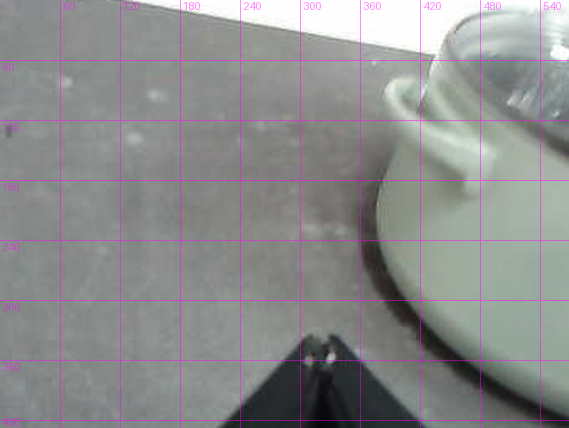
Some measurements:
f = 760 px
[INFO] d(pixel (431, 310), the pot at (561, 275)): 77 mm
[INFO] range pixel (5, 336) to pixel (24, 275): 42 mm
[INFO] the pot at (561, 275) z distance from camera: 329 mm
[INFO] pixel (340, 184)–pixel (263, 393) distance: 433 mm
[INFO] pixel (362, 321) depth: 412 mm
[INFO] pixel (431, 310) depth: 386 mm
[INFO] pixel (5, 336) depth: 347 mm
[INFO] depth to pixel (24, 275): 381 mm
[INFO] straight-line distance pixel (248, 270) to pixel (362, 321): 70 mm
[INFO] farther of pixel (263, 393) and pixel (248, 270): Pixel (248, 270)
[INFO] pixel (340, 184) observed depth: 536 mm
